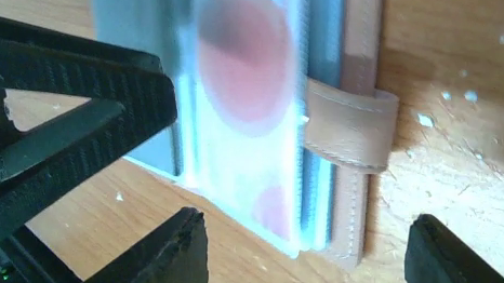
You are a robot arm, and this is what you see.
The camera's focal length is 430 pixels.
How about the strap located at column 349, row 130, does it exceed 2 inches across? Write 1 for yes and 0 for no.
0
